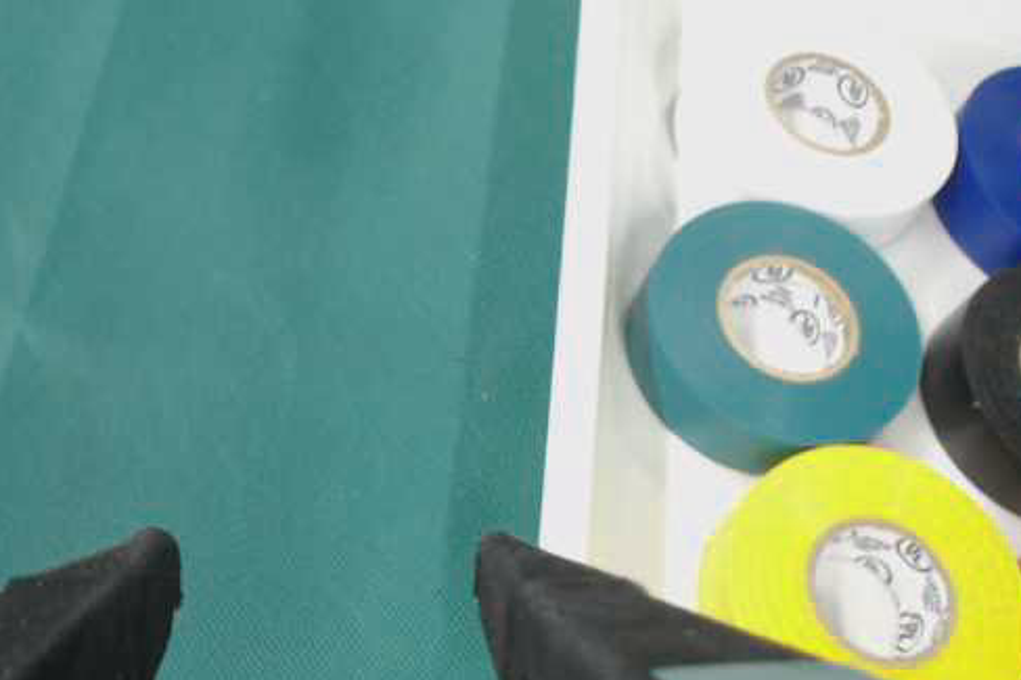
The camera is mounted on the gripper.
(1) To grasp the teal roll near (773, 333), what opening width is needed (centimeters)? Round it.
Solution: About 7 centimeters, judging by the image.
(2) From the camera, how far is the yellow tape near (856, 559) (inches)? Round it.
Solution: Approximately 13 inches.
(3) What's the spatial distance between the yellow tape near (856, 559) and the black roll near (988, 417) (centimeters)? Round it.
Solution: Approximately 5 centimeters.
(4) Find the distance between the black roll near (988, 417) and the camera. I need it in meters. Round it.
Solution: 0.34 meters or so.
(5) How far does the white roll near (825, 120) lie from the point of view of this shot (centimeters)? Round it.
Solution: 38 centimeters from the camera.
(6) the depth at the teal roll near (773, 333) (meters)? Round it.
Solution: It's 0.35 meters away.
